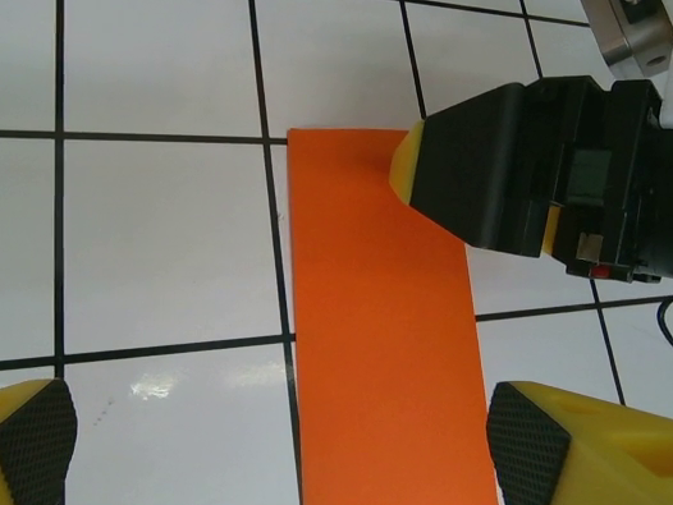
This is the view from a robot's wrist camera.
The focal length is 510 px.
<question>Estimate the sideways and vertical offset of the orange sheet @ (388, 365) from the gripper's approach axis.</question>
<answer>55 millimeters to the right, then 104 millimeters down</answer>
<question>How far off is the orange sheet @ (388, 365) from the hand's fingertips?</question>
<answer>171 millimeters</answer>
